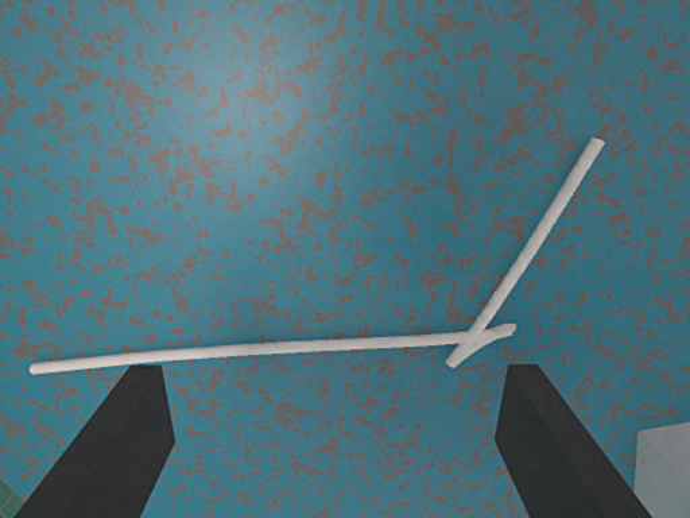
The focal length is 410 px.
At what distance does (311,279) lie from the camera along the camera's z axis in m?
0.14

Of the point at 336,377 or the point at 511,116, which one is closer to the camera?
the point at 511,116

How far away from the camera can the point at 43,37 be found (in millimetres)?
109

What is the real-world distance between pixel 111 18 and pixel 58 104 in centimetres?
2.8

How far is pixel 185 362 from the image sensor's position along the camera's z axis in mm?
144

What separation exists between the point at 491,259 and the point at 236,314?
8.6 cm

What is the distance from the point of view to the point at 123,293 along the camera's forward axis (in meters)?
0.14

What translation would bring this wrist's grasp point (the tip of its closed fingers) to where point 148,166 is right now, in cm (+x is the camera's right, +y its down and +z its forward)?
(-5.6, -6.2, 2.3)

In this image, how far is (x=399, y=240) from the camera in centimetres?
13.1

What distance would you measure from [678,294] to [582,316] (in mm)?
32

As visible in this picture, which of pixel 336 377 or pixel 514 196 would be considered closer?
pixel 514 196

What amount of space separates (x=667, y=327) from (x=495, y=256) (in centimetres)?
7.0

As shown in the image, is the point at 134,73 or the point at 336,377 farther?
the point at 336,377

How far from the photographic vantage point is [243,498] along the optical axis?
16.6 cm

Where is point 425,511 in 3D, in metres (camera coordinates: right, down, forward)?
(0.033, 0.105, 0.171)

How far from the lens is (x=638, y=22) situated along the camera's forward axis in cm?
11.2

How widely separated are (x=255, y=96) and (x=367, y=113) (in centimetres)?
3.2

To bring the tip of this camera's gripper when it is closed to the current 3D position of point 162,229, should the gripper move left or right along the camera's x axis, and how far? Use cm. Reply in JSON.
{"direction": "left", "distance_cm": 5.5}

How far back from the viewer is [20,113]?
0.12 m

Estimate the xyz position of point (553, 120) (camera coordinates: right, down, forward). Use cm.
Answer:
(6.1, -4.0, 12.0)

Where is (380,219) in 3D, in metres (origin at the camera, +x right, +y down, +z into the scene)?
(0.011, -0.012, 0.129)

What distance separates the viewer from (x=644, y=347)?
147 millimetres

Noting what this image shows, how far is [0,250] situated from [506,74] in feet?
0.53

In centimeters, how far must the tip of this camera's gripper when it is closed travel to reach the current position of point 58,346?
10.5
